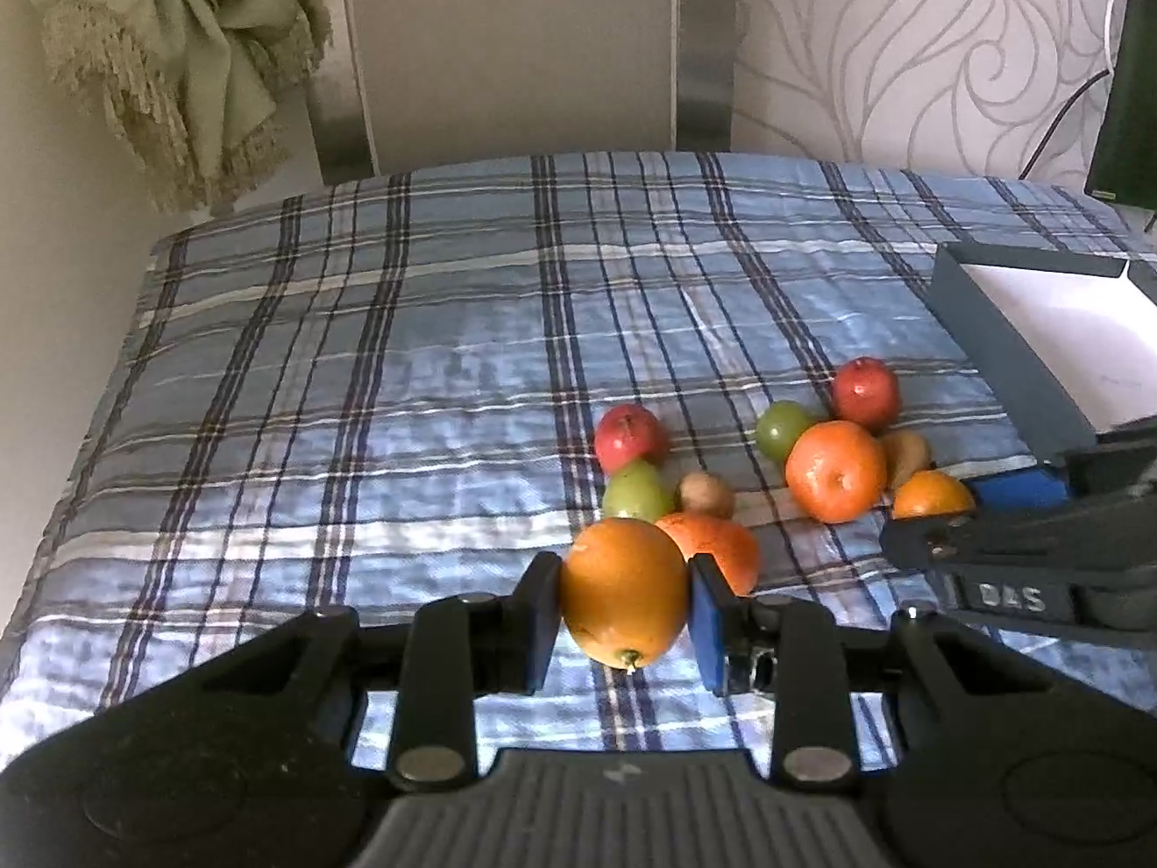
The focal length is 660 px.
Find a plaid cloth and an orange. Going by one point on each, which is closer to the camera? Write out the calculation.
Plaid cloth: at (361, 386), depth: about 31.9 cm
Orange: at (624, 592), depth: about 13.1 cm
Depths: 13.1 < 31.9
Answer: orange
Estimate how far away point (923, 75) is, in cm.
58.6
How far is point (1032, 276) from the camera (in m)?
0.360
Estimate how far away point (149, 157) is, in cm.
38.2
